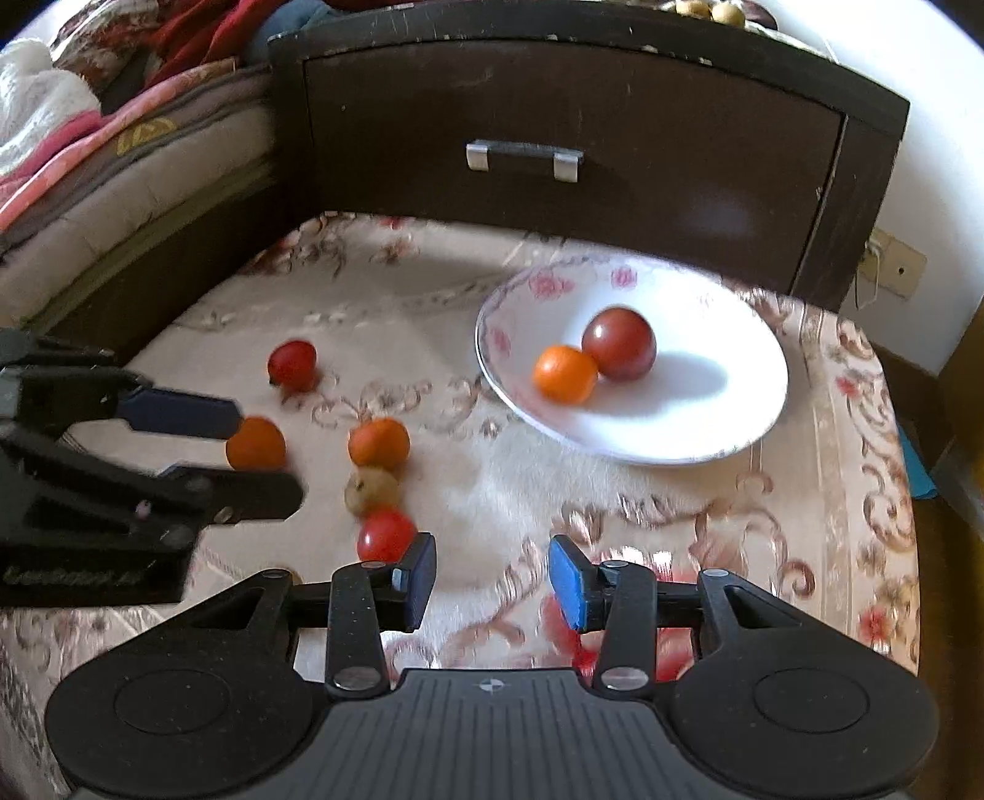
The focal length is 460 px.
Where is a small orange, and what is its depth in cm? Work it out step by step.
Location: (564, 374)
Edges: (536, 361), (593, 389)
Span in the image = sqrt((593 - 536)^2 + (389 - 361)^2) = 64 px
Actual span: about 3.4 cm
Distance from the camera = focal length * actual span / span in the image = 460 * 3.4 / 64 = 24.4 cm
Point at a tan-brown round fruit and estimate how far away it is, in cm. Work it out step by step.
Location: (371, 488)
Edges: (344, 493), (401, 493)
Span in the image = 401 - 344 = 57 px
Actual span: about 2.7 cm
Distance from the camera = focal length * actual span / span in the image = 460 * 2.7 / 57 = 21.8 cm
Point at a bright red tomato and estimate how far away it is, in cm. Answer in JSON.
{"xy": [386, 534], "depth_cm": 18.5}
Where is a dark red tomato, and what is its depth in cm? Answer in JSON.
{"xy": [618, 343], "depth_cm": 23.6}
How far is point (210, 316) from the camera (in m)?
0.334
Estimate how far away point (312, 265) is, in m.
0.378
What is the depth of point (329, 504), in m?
0.225
